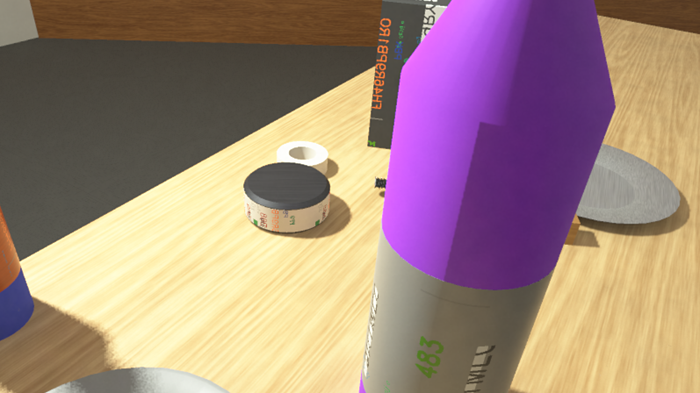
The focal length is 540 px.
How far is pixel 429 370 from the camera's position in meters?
0.27

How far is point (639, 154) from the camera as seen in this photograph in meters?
0.71

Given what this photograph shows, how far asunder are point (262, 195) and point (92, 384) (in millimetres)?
220

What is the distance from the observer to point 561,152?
0.20m

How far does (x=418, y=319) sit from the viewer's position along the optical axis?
0.26 meters

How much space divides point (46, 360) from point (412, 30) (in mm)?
463

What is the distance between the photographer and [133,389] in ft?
1.11

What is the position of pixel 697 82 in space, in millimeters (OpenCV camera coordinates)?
(614, -202, 971)

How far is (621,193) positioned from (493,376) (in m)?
0.42

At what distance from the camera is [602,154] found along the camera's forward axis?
679 millimetres

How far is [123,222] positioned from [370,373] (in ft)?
1.02

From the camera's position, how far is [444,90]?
204 millimetres

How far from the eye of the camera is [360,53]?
287.7cm

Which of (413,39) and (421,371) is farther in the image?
(413,39)

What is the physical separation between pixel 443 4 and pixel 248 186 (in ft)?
0.93

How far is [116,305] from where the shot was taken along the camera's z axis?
418 mm

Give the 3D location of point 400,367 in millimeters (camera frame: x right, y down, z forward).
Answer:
(27, 89, 280)

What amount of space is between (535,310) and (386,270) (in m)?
0.07

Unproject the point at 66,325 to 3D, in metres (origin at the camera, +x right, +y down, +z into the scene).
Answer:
(-0.213, 0.097, 0.397)
